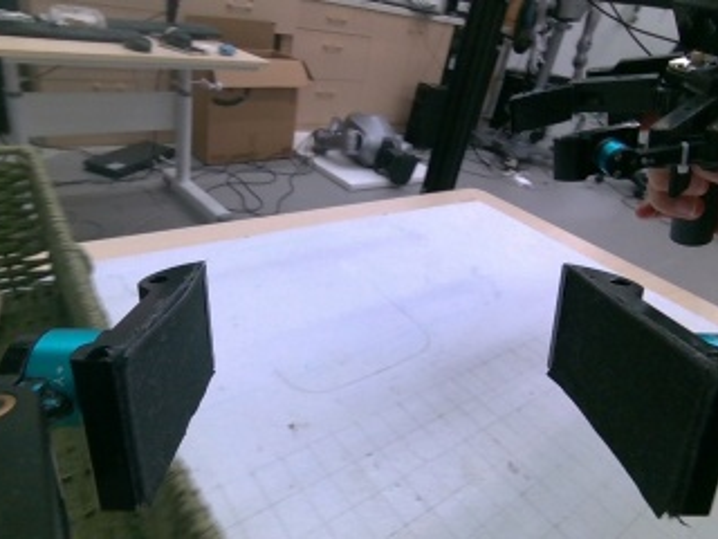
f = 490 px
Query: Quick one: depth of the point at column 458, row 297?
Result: 49.7 centimetres
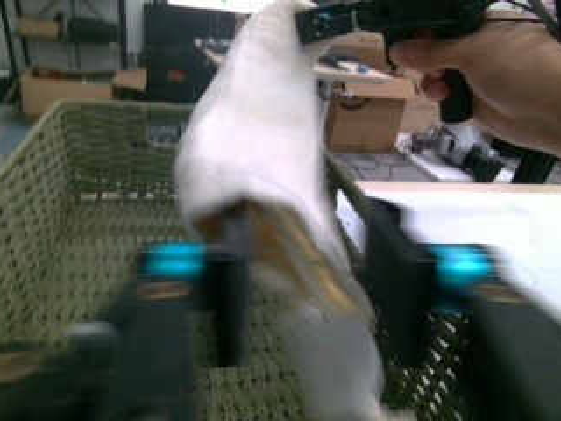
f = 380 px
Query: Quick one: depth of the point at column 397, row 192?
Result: 60.0 centimetres
